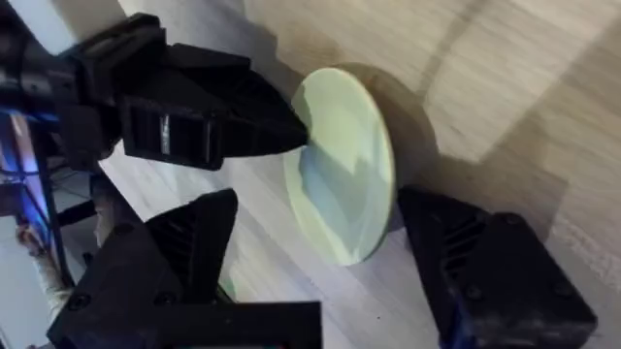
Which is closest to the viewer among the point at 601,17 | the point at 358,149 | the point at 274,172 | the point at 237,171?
the point at 601,17

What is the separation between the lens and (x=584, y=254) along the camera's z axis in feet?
0.523

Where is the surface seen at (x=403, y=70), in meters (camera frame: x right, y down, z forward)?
(0.046, -0.052, 0.185)

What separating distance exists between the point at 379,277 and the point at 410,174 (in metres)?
0.087

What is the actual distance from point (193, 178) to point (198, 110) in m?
0.217

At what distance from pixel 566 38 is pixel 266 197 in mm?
229

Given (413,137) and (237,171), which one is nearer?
(413,137)

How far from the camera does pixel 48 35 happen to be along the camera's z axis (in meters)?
0.174

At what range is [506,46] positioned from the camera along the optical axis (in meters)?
0.151

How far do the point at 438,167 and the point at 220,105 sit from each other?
0.121m

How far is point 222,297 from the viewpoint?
423mm

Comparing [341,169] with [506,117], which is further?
[341,169]

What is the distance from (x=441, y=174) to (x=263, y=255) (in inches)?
8.11

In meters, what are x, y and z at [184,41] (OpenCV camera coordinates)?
(-0.111, -0.110, 0.303)

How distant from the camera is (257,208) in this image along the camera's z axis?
1.047 ft

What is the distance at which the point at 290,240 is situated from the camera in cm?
30.3

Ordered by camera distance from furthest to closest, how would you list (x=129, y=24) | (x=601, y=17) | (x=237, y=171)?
(x=237, y=171)
(x=129, y=24)
(x=601, y=17)

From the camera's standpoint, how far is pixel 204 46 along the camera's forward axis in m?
0.289

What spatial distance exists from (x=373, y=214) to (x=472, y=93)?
0.076m

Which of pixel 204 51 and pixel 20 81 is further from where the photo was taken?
pixel 204 51

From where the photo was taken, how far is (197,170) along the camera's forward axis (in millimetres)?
369

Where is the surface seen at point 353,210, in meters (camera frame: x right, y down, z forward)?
(0.022, 0.024, 0.203)

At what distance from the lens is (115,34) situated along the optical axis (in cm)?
19.5
